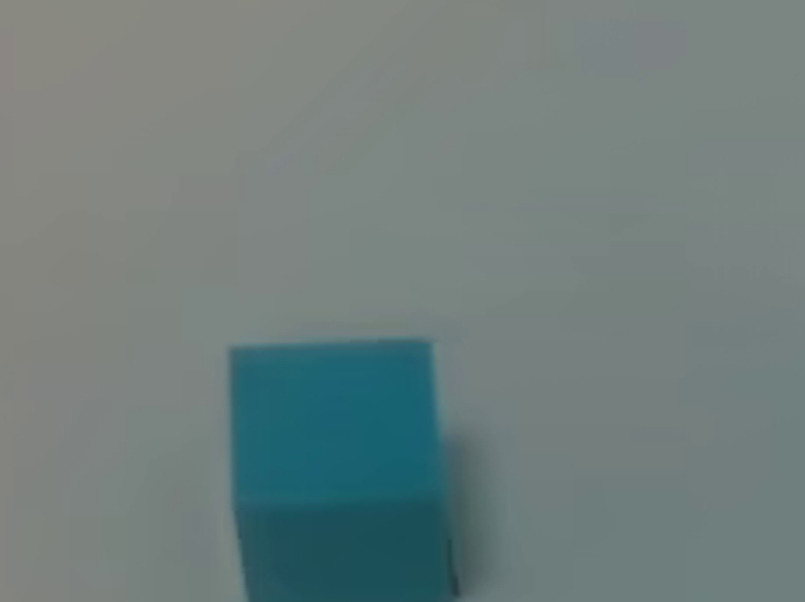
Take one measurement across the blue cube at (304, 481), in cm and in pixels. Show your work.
Physical size ≈ 4.0 cm
Opposite edges: (231, 487), (441, 472)
Apparent size = √((441 - 231)² + (487 - 472)²) = 211 px
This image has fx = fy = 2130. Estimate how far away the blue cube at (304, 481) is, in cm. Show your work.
Depth = focal length · physical size / apparent size = 2130 · 4.0 / 211 = 40.4 cm
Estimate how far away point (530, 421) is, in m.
0.479
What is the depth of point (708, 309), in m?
0.505
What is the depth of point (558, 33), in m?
0.563
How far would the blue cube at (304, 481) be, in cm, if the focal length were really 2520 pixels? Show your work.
Depth = focal length · physical size / apparent size = 2520 · 4.0 / 211 = 47.8 cm
